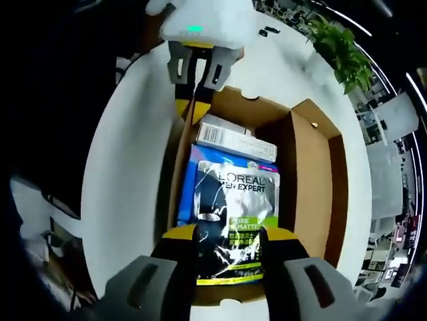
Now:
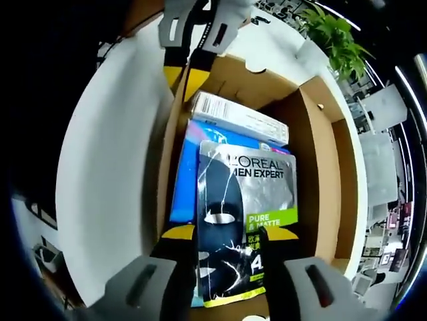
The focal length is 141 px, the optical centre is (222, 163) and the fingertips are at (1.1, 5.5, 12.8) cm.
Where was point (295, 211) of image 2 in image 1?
[276, 219]
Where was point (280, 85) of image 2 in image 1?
[273, 109]
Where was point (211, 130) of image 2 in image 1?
[209, 152]
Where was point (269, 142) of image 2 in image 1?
[258, 160]
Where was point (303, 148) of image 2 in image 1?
[289, 164]
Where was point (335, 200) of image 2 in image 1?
[324, 210]
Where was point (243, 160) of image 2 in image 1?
[230, 176]
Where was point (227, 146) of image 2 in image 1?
[220, 164]
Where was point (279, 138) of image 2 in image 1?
[266, 158]
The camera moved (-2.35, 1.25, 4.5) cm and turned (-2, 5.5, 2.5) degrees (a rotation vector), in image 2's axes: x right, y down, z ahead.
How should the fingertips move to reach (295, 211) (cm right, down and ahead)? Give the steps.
Same point in image 1: (276, 219)
Lens distortion: too large to triangulate
Depth ≈ 14.3 cm
Right of the camera ≈ 8.6 cm
Down from the camera ≈ 5.6 cm
Offset = (right, down, depth) − fingertips = (8.6, 5.6, 14.3) − (1.1, 5.5, 12.8) = (7.5, 0.1, 1.5) cm
Between the fingers? no
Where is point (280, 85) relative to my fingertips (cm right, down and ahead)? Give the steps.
Same point in image 1: (273, 109)
Lens distortion: too large to triangulate
Depth ≈ 16.8 cm
Right of the camera ≈ 8.4 cm
Down from the camera ≈ -11.3 cm
Offset = (right, down, depth) − fingertips = (8.4, -11.3, 16.8) − (1.1, 5.5, 12.8) = (7.3, -16.8, 4.0) cm
Between the fingers? no
